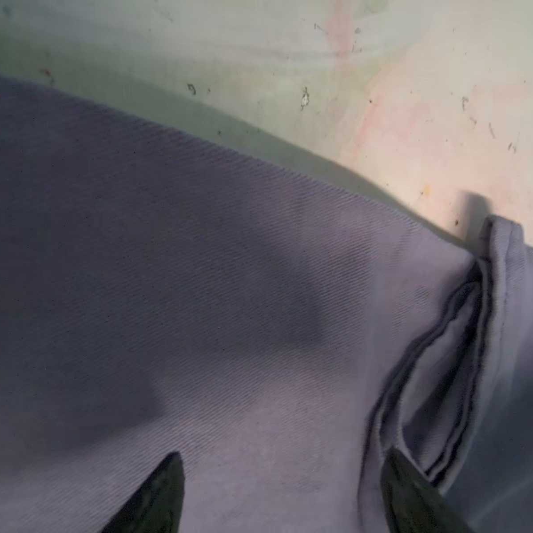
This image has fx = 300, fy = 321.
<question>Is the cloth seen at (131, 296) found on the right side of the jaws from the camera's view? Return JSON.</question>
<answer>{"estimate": false}</answer>
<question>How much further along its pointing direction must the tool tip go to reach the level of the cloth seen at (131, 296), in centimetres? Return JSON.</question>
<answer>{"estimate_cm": 2.4}</answer>
